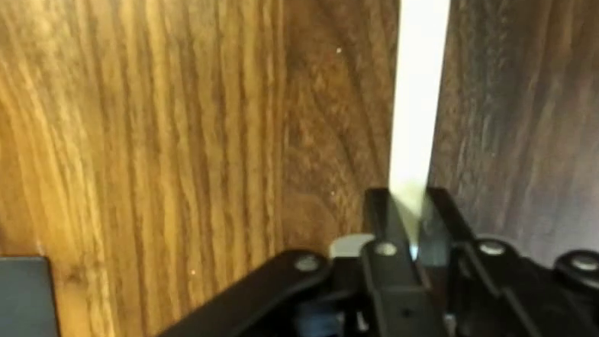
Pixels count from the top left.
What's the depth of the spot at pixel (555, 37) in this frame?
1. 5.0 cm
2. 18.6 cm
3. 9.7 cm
2.
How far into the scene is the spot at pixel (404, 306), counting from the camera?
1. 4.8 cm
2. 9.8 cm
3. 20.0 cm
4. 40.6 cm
2.
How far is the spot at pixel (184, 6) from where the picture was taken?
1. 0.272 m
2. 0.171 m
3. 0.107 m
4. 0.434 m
2.
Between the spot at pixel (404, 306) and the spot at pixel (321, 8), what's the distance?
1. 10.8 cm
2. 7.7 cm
1.
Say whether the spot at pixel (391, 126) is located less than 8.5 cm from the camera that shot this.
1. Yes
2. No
2.
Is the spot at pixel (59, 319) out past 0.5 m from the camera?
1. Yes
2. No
2.
